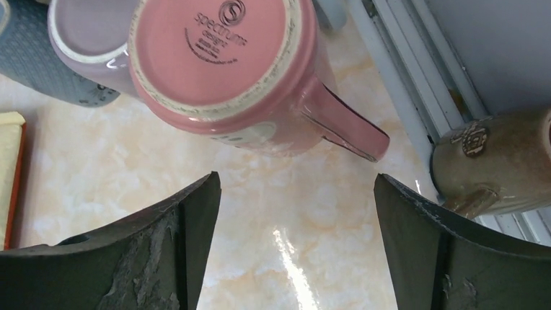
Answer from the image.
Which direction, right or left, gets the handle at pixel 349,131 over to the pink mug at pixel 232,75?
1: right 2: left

2

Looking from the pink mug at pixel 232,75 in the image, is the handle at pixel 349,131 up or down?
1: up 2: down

2

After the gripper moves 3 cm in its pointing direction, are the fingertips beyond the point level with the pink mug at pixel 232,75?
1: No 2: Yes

2

